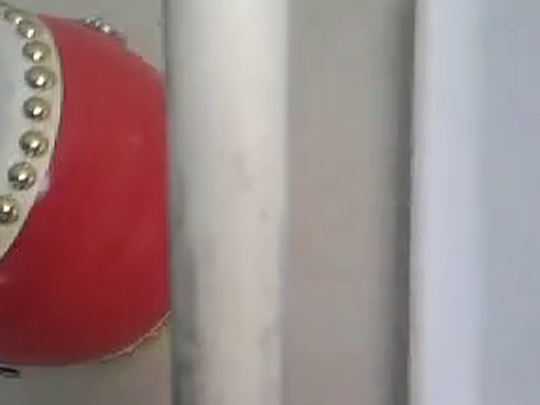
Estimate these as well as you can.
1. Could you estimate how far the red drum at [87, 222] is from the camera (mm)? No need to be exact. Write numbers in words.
two hundred ninety-eight millimetres
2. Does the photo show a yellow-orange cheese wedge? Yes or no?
no
